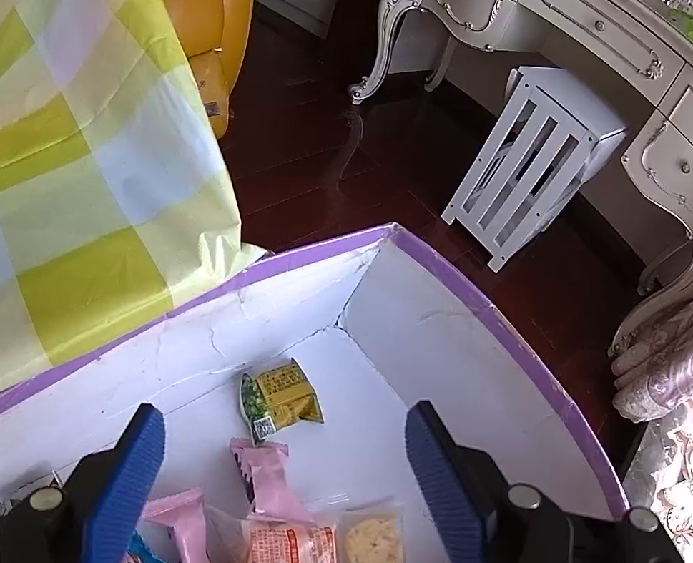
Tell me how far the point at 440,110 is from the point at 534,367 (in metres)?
1.635

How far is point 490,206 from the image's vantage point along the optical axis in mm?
1092

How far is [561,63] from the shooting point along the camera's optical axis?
117.0cm

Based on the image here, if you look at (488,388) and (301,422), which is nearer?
(488,388)

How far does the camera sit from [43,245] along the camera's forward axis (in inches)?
6.09

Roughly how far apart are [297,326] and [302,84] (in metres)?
1.384

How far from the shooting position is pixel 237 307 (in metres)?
0.225

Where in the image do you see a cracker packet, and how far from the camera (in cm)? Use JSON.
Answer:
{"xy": [375, 559], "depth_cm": 23.4}

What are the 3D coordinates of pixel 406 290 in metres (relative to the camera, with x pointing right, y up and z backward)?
(0.039, -0.006, -0.282)

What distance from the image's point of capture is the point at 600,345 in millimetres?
1153

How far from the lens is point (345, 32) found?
145.8cm

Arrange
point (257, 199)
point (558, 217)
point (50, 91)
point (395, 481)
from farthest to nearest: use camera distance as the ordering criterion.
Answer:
point (558, 217)
point (257, 199)
point (395, 481)
point (50, 91)

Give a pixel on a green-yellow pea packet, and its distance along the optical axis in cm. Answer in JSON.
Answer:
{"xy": [284, 398], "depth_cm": 27.5}

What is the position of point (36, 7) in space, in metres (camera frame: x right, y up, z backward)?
(-0.193, 0.186, -0.194)

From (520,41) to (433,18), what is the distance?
0.421 metres

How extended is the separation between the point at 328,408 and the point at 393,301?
8.8cm

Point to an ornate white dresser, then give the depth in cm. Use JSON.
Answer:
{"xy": [609, 38], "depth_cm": 81.5}

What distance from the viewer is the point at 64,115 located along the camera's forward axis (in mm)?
193

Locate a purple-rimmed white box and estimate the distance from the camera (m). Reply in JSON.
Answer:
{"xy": [468, 287], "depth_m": 0.252}

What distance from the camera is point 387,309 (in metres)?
0.301

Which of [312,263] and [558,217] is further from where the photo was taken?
[558,217]

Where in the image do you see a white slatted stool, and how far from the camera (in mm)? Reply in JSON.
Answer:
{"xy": [538, 159], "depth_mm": 931}
